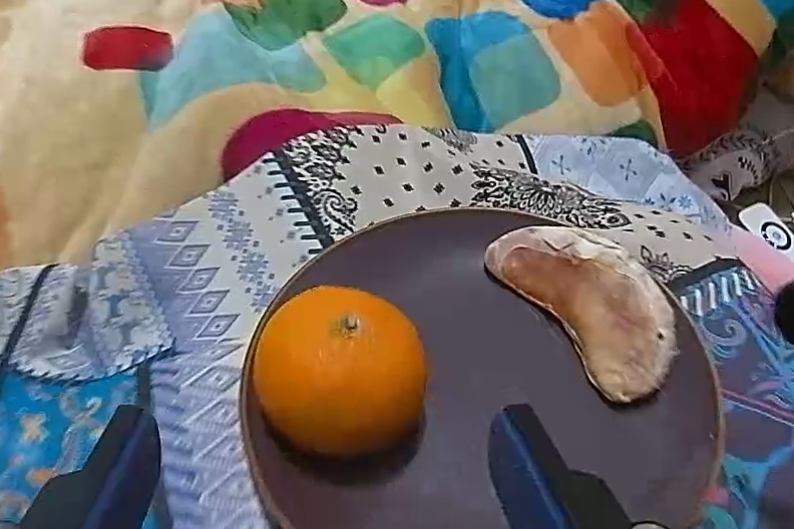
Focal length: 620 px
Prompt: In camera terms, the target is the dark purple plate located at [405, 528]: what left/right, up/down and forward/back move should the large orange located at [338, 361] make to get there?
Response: right 2.4 centimetres, down 6.2 centimetres, forward 0.0 centimetres

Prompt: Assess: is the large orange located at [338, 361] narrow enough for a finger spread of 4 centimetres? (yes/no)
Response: no

